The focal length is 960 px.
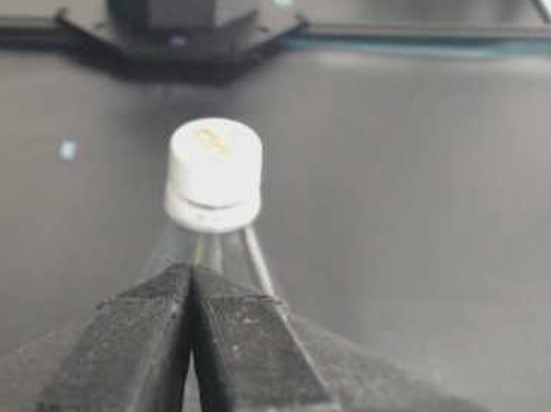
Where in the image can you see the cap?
[216,166]

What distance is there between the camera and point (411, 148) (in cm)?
57.0

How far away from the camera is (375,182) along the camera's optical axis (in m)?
0.535

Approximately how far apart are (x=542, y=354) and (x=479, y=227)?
0.096m

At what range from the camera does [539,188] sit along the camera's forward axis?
0.539 metres

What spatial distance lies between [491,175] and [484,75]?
126 millimetres

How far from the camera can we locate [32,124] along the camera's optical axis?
1.883ft

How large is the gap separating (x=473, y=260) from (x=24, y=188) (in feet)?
0.782

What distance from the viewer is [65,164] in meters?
0.537

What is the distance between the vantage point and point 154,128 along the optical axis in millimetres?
577

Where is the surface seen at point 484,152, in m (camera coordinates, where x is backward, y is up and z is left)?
(-0.569, 0.031, -0.120)

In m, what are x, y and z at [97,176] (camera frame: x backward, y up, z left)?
(-0.528, 0.016, 0.099)

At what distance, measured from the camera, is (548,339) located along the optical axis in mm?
433

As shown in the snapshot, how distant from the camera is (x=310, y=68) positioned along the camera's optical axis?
0.652m

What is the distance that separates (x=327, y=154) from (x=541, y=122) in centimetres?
14.0
